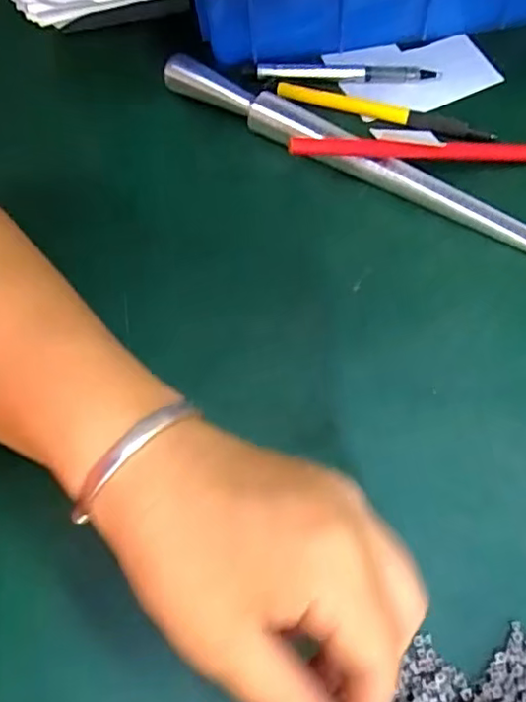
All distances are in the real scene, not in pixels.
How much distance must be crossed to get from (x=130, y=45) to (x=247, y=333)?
8.22 inches

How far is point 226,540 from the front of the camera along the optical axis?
19.1 centimetres

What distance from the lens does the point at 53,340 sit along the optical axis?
0.241 metres

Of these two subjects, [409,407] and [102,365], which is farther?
[409,407]

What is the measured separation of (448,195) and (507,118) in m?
0.079

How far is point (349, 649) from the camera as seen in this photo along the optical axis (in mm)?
188

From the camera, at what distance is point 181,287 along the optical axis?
338 millimetres

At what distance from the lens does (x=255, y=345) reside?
1.042 feet

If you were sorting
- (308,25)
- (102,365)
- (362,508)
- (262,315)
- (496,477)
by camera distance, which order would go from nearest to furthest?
(362,508)
(102,365)
(496,477)
(262,315)
(308,25)

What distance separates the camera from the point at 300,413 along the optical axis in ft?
0.982

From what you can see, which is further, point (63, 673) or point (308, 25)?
point (308, 25)

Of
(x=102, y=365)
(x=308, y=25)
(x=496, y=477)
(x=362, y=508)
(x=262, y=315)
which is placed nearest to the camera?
(x=362, y=508)

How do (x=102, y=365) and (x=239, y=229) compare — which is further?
(x=239, y=229)

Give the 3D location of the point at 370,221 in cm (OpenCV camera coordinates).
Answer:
(6.0, -7.2, 33.1)

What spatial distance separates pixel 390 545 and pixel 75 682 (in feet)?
0.467

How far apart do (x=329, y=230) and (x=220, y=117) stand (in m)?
0.101

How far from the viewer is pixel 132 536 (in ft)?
0.657

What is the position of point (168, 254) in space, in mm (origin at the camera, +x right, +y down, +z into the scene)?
(-52, -55, 347)

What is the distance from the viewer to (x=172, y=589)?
0.639 feet

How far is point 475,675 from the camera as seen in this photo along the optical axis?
24.8 cm

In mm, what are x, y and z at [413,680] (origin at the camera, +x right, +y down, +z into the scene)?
(60, 129, 248)

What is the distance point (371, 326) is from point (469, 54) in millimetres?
196

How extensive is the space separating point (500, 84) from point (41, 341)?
30.6 centimetres
